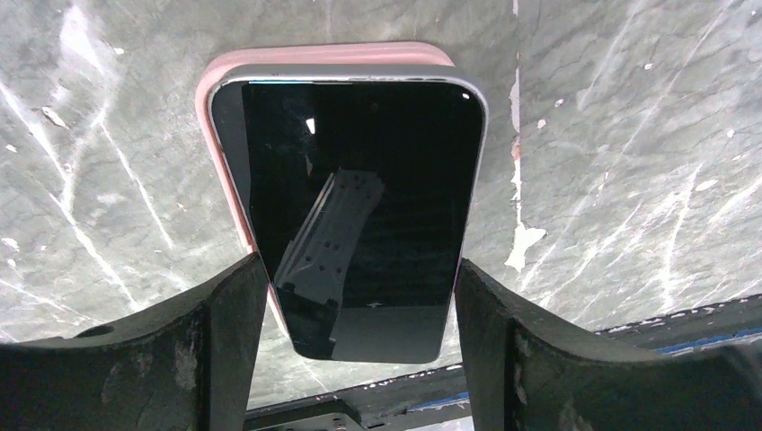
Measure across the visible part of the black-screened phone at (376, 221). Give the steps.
True size ≈ 6.9 cm
Edge pixels: (249, 221), (465, 221)
Size in the image = 465 - 249 = 216 px
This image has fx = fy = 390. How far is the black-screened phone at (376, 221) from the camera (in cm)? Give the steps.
Depth = focal length * true size / size in the image = 390 * 6.9 / 216 = 12.5 cm
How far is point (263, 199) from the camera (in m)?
0.12
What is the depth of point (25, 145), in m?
0.12
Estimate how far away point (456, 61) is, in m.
0.12
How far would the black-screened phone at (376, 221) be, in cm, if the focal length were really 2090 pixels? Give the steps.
Depth = focal length * true size / size in the image = 2090 * 6.9 / 216 = 66.8 cm
